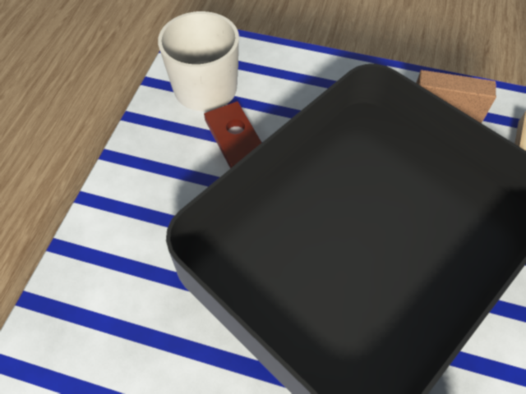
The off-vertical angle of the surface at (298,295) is 90 deg.
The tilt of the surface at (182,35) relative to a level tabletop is 86 deg.
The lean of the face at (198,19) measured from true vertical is 3 deg.
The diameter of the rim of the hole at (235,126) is 1.9 cm.
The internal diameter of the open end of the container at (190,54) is 7.2 cm.
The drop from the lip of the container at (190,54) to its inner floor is 6.0 cm.
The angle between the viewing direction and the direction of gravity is 31 deg.
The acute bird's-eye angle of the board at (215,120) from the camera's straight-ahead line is 25 deg.
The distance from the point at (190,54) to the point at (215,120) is 9.1 cm.
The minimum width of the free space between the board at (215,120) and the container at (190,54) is 0.8 cm.
